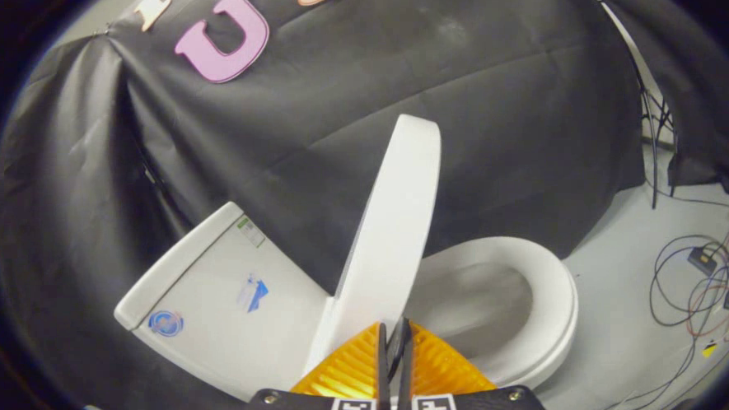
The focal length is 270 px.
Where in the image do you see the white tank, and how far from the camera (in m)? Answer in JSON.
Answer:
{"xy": [222, 302], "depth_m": 0.354}

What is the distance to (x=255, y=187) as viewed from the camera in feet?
2.531

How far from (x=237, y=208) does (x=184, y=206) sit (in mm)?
342

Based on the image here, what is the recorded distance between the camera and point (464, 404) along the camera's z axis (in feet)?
0.182

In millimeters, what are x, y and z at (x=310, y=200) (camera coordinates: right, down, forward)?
(-154, -16, 755)

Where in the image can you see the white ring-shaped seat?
[554,302]

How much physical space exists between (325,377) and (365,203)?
2.114 ft

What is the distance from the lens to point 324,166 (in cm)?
69.9

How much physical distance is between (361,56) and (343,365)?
2.170 ft

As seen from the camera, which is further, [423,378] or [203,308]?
[203,308]

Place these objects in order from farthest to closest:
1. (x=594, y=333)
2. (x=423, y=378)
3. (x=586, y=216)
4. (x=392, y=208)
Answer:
(x=586, y=216)
(x=594, y=333)
(x=392, y=208)
(x=423, y=378)

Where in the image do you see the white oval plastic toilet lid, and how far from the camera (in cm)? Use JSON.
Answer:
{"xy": [391, 238], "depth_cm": 13.3}

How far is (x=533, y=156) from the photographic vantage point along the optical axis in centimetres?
55.5

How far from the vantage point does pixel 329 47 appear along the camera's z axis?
55.1 centimetres

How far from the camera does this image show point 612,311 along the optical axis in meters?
0.382

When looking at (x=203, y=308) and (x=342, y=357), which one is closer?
(x=342, y=357)

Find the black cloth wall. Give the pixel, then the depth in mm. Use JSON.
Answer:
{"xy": [501, 97], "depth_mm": 516}

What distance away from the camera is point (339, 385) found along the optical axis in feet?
0.254

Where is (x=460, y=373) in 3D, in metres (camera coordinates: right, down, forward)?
(0.035, 0.074, 0.080)

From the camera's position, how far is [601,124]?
0.476m

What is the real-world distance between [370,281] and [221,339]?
336 mm
